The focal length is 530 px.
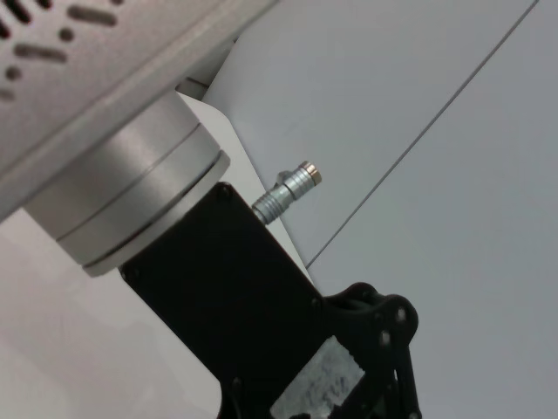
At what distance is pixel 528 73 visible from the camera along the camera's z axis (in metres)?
0.40

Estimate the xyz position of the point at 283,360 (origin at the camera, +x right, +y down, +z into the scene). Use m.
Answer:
(0.000, 0.041, 0.144)

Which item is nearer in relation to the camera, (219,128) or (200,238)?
(200,238)

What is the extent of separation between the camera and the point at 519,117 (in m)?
0.40

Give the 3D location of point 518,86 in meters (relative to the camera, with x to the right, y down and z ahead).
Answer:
(0.178, -0.094, 0.405)

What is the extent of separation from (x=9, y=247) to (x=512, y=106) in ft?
1.20

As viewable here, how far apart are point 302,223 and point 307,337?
1.441 ft

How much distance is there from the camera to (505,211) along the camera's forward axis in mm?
401

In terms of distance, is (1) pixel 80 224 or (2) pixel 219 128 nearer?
(1) pixel 80 224

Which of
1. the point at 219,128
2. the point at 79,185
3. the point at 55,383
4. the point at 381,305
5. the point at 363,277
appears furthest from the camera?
the point at 219,128

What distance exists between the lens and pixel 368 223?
0.51 metres

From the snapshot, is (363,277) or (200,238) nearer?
(200,238)

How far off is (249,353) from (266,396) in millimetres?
13

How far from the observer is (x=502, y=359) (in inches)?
15.37

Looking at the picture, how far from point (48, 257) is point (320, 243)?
0.29 meters

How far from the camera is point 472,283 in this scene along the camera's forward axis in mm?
415

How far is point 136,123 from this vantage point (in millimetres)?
120

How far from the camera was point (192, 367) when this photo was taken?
34.4cm

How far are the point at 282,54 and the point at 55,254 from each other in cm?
41.4

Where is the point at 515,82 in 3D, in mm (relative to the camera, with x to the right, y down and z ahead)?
(176, -98, 407)

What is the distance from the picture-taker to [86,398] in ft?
0.93

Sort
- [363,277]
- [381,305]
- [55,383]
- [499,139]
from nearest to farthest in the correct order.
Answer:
[381,305] → [55,383] → [499,139] → [363,277]

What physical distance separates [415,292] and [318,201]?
15.8 centimetres
